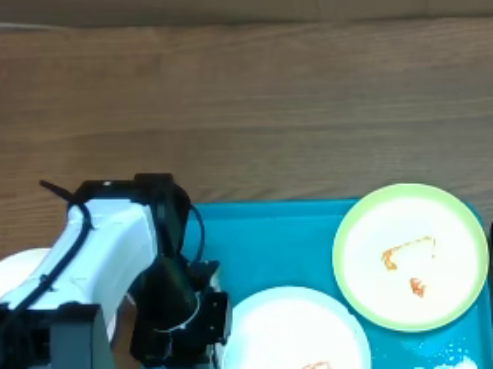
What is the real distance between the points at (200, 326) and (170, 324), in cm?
3.5
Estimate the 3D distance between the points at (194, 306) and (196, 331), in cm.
2.7
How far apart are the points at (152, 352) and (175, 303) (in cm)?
6.9
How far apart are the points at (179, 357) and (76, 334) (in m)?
0.327
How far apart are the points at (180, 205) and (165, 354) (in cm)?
15.0
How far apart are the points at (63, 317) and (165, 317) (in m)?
0.281
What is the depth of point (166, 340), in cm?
79.7
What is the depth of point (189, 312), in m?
0.786
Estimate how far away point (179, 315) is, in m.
0.777
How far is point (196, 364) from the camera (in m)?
0.820
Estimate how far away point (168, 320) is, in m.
0.775
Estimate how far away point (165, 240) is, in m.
0.707
